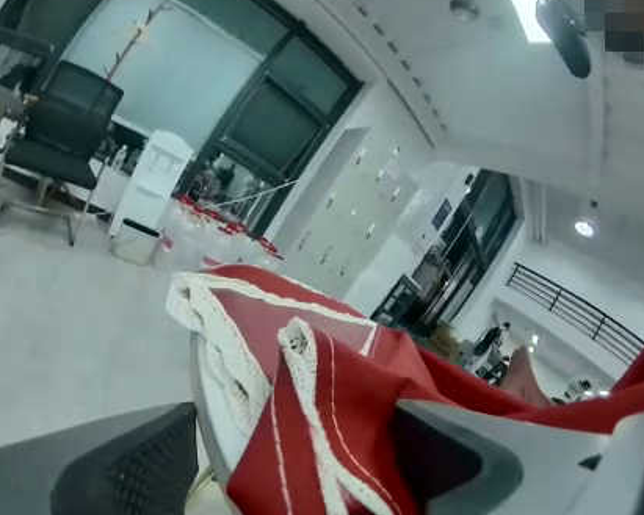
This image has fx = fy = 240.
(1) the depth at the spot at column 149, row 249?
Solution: I'd say 131 cm.
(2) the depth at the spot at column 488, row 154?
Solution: I'd say 241 cm.
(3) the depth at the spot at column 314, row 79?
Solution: I'd say 227 cm.
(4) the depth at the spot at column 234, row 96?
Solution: I'd say 194 cm.
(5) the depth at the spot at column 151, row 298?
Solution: I'd say 110 cm.
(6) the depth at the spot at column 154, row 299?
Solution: I'd say 111 cm.
